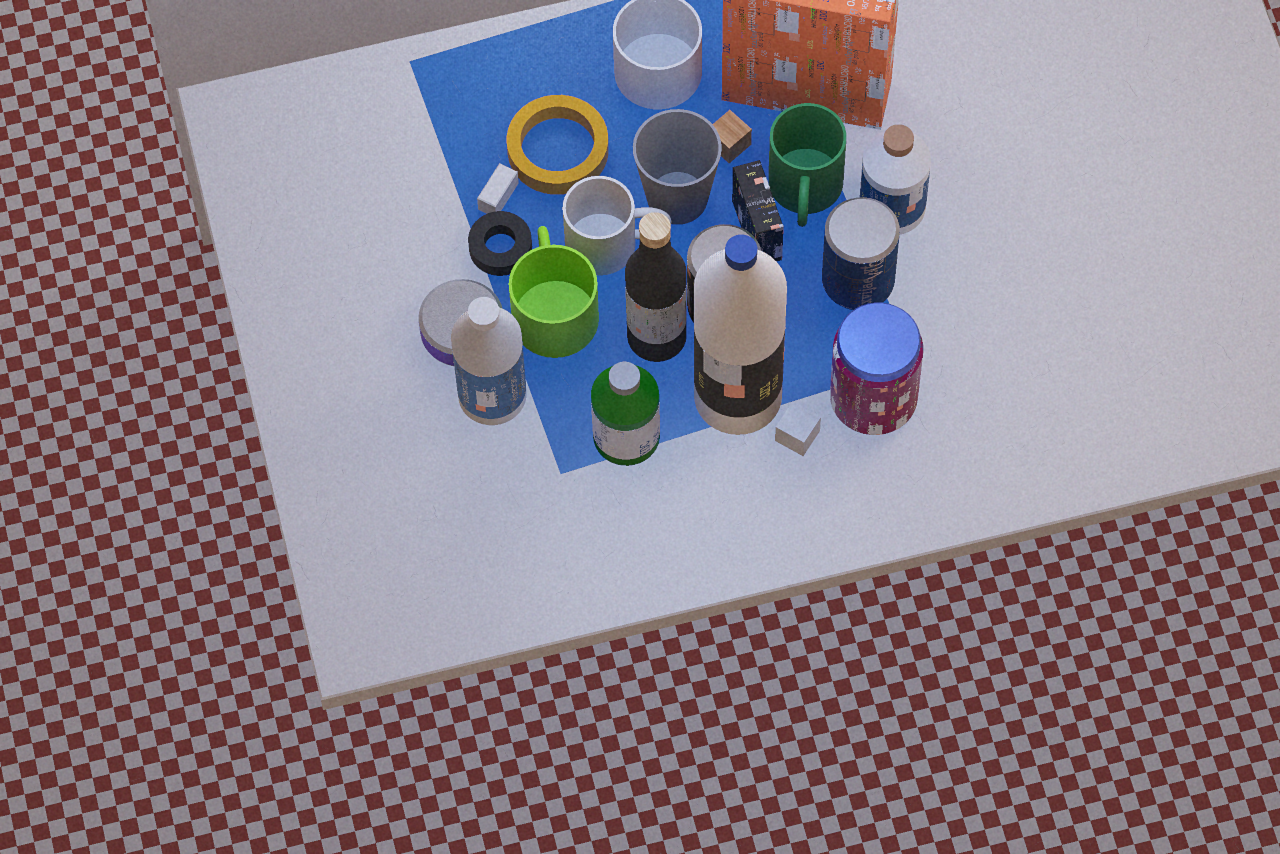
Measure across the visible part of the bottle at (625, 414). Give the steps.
Physical size ≈ 6.5 cm
Opposite edges: (592, 414), (659, 414)
Size in pixels = 659 - 592 = 67 px
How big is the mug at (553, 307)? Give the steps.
Physical size ≈ 11.3 cm
Opposite edges: (551, 245), (556, 357)
Size in pixels = √((556 - 551)² + (357 - 245)²) = 112 px
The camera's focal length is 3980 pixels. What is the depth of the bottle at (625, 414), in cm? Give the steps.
Depth = focal length · physical size / size in pixels = 3980 · 6.5 / 67 = 386.1 cm
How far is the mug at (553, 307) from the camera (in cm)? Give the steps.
Depth = focal length · physical size / size in pixels = 3980 · 11.3 / 112 = 401.6 cm
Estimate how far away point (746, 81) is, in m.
4.073
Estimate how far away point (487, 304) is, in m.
3.816
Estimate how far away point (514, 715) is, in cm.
454.8
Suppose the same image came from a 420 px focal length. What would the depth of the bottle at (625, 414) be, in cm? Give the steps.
Depth = focal length · physical size / size in pixels = 420 · 6.5 / 67 = 40.7 cm
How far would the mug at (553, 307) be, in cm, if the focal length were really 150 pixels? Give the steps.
Depth = focal length · physical size / size in pixels = 150 · 11.3 / 112 = 15.1 cm
